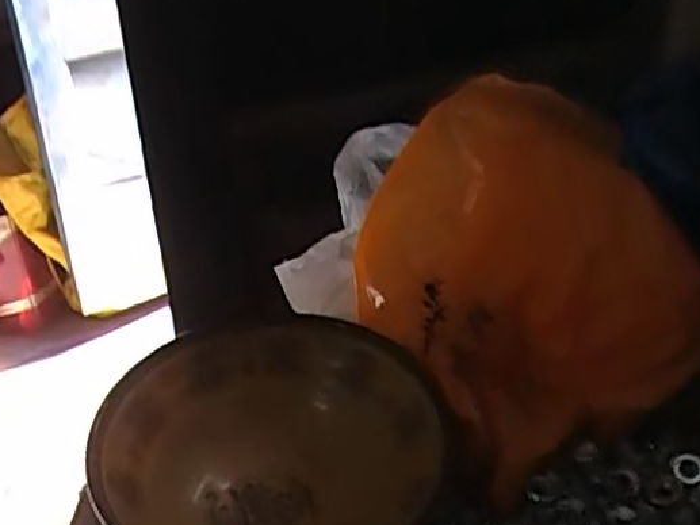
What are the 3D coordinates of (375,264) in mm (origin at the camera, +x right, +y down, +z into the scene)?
(16, 1, 514)

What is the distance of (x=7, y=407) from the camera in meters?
1.615

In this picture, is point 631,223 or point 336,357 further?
point 336,357

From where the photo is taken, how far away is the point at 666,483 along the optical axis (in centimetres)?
45.6

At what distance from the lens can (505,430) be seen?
460 mm

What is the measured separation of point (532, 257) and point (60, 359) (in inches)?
53.70

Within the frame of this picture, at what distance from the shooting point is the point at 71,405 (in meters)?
1.658

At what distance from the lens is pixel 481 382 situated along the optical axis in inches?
17.81

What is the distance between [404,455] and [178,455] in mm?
130

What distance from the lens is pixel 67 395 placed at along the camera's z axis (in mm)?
1639

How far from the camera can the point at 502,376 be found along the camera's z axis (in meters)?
0.454

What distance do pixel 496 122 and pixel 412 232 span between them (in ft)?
0.268

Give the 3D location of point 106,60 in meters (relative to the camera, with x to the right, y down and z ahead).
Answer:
(-0.421, -0.350, 1.429)

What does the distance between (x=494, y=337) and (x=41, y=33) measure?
1.239 m

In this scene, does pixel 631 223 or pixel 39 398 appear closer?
pixel 631 223

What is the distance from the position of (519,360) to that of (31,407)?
4.611 feet

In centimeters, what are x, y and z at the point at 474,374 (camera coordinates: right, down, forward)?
(6.6, 5.9, 45.1)

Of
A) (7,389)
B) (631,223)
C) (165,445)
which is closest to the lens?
(631,223)

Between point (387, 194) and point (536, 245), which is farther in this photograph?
point (387, 194)

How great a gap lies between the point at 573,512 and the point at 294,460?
16.1cm

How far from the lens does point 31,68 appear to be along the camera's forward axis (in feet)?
4.674

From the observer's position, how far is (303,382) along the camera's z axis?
522 mm

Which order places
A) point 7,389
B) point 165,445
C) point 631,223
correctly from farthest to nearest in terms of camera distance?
point 7,389 > point 165,445 > point 631,223
